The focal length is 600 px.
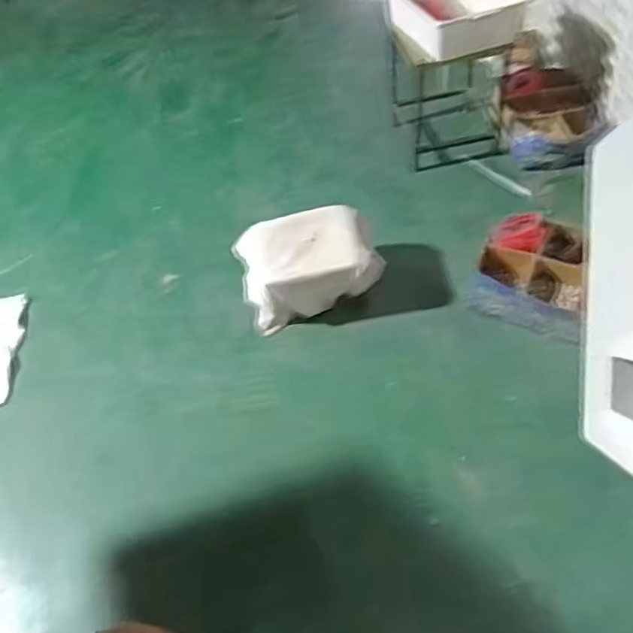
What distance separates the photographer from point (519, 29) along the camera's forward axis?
78.61 inches

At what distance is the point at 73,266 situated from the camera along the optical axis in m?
1.575

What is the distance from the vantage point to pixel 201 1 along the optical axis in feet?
7.945

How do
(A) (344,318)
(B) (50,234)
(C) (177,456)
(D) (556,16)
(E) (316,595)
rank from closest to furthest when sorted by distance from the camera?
(E) (316,595)
(C) (177,456)
(A) (344,318)
(B) (50,234)
(D) (556,16)

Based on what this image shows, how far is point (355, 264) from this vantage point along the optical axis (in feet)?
4.390

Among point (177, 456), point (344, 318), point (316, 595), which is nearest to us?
point (316, 595)

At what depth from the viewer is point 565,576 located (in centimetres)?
101.9

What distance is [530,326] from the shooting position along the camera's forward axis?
51.94 inches

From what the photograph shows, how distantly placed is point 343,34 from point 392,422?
1565mm

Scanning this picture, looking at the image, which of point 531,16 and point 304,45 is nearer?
point 531,16

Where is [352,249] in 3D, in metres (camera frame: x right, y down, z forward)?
(0.082, -0.149, 1.342)

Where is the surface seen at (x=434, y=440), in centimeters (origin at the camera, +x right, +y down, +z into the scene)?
(23.8, 25.2, 121.3)

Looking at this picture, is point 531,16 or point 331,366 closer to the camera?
point 331,366

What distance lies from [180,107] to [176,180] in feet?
1.106

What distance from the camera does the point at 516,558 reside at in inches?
41.79

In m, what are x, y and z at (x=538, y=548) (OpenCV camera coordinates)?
(0.392, 0.409, 1.058)

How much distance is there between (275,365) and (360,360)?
0.201m

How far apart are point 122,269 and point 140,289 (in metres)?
0.088

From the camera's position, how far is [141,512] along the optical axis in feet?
4.007

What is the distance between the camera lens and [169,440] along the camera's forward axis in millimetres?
1309

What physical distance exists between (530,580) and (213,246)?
110.9 cm

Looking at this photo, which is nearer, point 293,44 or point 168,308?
point 168,308

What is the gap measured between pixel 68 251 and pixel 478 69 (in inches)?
51.42
